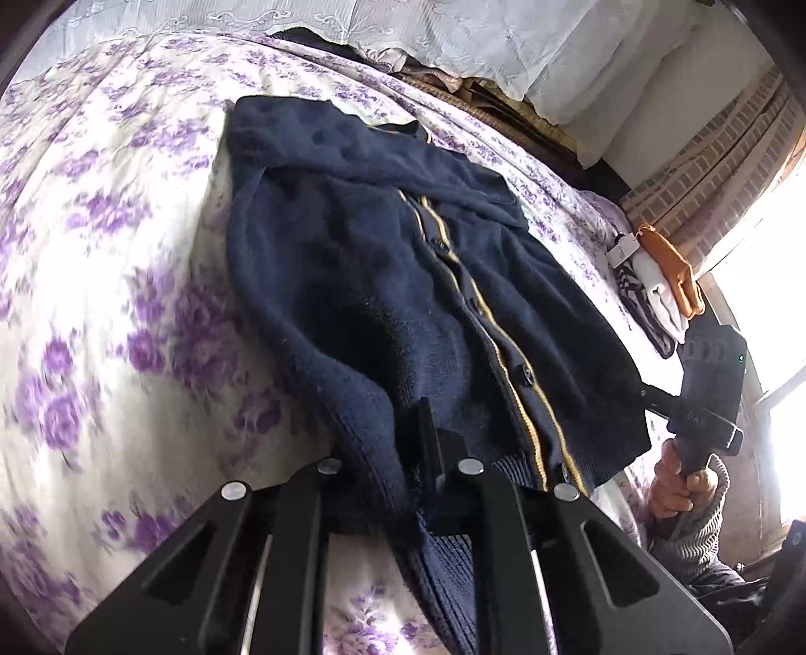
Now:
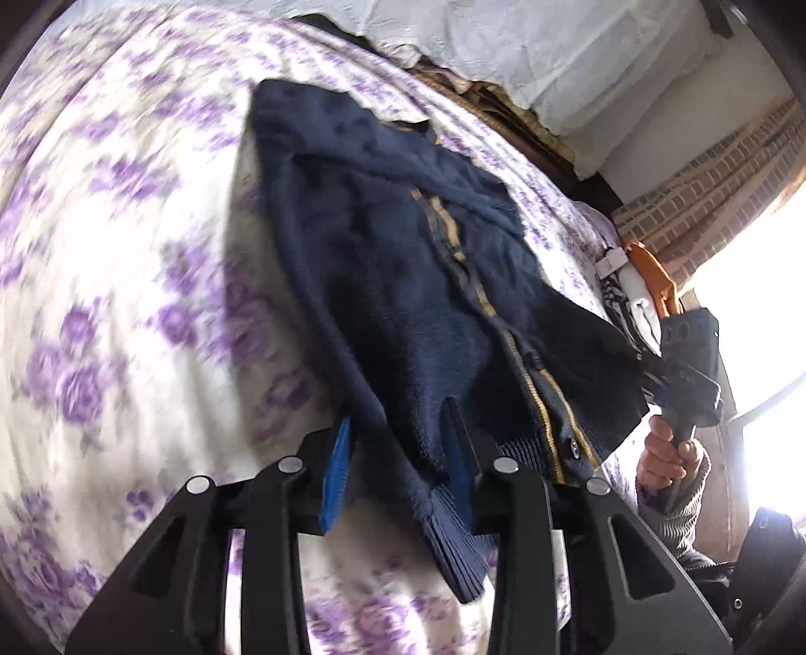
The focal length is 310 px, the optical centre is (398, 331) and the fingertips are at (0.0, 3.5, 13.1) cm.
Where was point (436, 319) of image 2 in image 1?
[423, 325]
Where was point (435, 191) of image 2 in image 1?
[424, 192]
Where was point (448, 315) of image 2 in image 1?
[436, 320]
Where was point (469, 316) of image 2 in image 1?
[459, 322]
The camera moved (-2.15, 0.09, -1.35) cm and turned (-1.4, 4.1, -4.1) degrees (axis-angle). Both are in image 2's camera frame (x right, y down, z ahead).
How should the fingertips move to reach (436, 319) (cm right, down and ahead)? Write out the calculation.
Match in image 1: (423, 325)
Lens distortion: small
Without the rotation = (423, 325) rotated by (1.4, -4.1, 4.1) degrees = (401, 318)
Disparity in x = 401 - 436 = -35 px
Pixels from centre = 401 - 398 = 3 px
Depth = (focal length * move right - pixels from centre * move ahead) / disparity = (310 * (-2.15) - 3 * (-1.35)) / (-35) = (-666.5 - (-4.05)) / (-35) = -662.45 / (-35) = 18.9 cm
Right of the camera = (x - centre x) * depth / focal length = (436 - 398) * 18.9 / 310 = 2.3 cm
Down from the camera = (y - centre y) * depth / focal length = (319 - 331) * 18.9 / 310 = -0.7 cm
From the fingertips = (right, down, depth) - fingertips = (2.3, -0.7, 18.9) - (0.0, 3.5, 13.1) = (2.3, -4.2, 5.8) cm
Between the fingers? no
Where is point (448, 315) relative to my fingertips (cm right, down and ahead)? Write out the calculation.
Match in image 1: (436, 320)
Lens distortion: small
Without the rotation = (436, 320) rotated by (1.4, -4.1, 4.1) degrees = (415, 314)
Disparity in x = 415 - 448 = -33 px
Pixels from centre = 415 - 398 = 17 px
Depth = (focal length * move right - pixels from centre * move ahead) / disparity = (310 * (-2.15) - 17 * (-1.35)) / (-33) = (-666.5 - (-22.95)) / (-33) = -643.55 / (-33) = 19.5 cm
Right of the camera = (x - centre x) * depth / focal length = (448 - 398) * 19.5 / 310 = 3.1 cm
Down from the camera = (y - centre y) * depth / focal length = (315 - 331) * 19.5 / 310 = -1.0 cm
From the fingertips = (right, down, depth) - fingertips = (3.1, -1.0, 19.5) - (0.0, 3.5, 13.1) = (3.1, -4.5, 6.4) cm
Between the fingers? no
